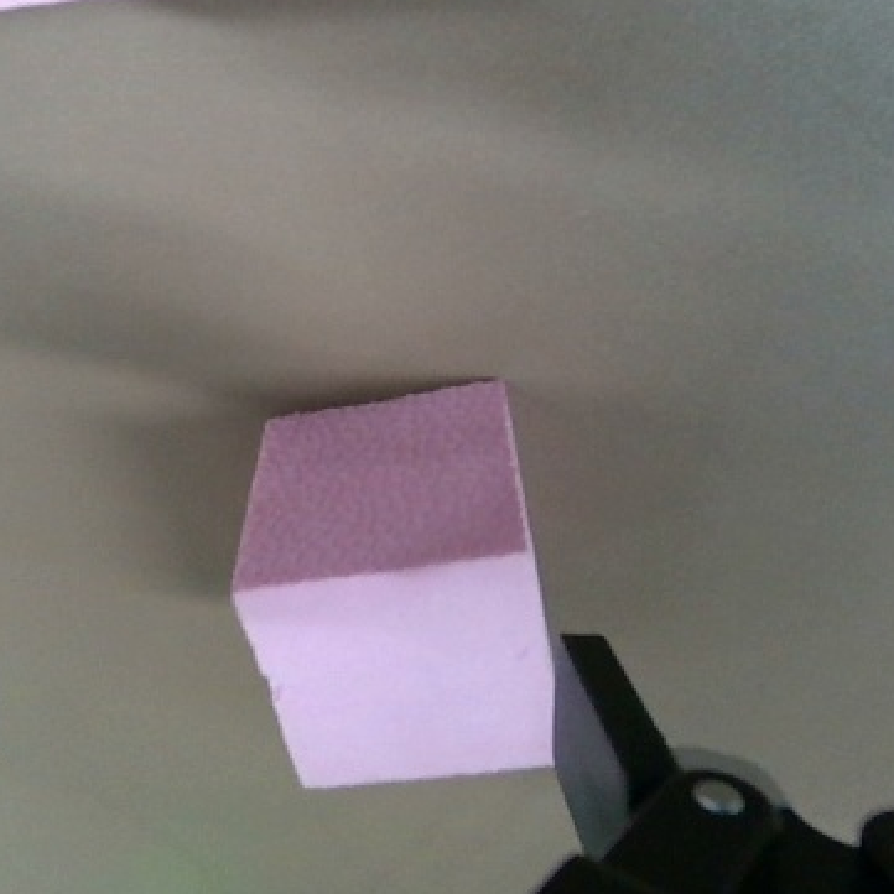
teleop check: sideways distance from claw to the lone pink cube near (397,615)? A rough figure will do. Maybe 23 millimetres to the right.
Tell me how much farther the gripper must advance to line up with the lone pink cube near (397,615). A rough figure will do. About 24 millimetres, forward only.
